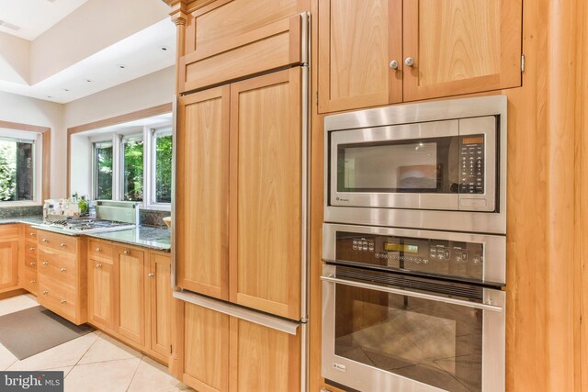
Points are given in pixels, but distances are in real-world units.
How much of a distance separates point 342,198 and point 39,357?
8.99 ft

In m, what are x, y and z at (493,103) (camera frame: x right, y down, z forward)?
(0.64, -0.30, 0.93)

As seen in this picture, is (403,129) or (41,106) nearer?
(403,129)

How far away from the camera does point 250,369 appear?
1474 mm

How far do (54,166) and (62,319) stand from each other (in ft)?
7.23

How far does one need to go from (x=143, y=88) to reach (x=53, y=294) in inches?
89.7

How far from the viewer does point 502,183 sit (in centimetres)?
94

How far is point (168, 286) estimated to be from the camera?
208 cm

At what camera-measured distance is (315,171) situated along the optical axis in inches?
50.4

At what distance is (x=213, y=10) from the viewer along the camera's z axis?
1.60 m

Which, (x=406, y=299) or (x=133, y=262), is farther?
(x=133, y=262)

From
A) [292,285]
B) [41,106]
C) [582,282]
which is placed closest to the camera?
[582,282]

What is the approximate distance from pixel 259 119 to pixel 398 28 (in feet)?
2.28

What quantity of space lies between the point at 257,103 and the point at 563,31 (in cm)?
112

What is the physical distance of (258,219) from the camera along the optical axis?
1.43 meters

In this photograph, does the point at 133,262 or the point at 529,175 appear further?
the point at 133,262

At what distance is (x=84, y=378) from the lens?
204 cm

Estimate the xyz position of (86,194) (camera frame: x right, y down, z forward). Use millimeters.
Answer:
(-2927, -26, 4129)

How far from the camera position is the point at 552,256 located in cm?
87

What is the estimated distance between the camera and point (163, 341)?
2113 millimetres

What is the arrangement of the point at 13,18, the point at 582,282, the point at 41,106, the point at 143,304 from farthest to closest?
the point at 41,106 > the point at 13,18 > the point at 143,304 > the point at 582,282

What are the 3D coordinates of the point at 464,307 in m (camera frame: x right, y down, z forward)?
(0.57, 0.37, 0.98)

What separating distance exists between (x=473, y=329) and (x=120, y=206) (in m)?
3.69
